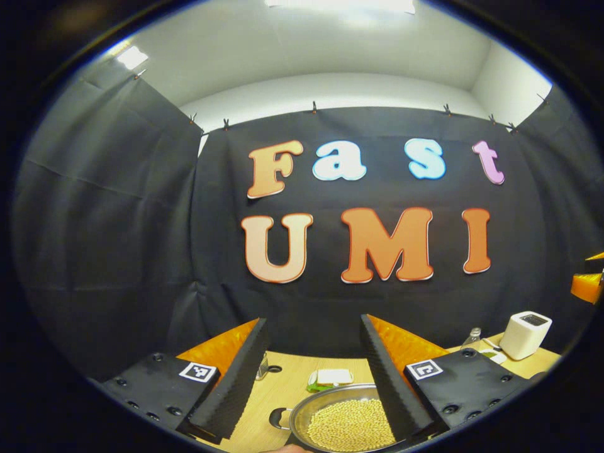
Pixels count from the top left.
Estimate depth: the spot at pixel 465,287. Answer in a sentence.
The camera is 576 millimetres from the spot at pixel 465,287.

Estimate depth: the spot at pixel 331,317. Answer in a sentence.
The camera is 721 millimetres from the spot at pixel 331,317.

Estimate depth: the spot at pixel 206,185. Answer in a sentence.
The camera is 997 millimetres from the spot at pixel 206,185.

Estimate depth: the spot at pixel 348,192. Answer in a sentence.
The camera is 813 millimetres from the spot at pixel 348,192.

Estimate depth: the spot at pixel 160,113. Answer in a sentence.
The camera is 750 millimetres from the spot at pixel 160,113.

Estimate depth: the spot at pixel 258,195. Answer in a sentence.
The camera is 918 millimetres from the spot at pixel 258,195.

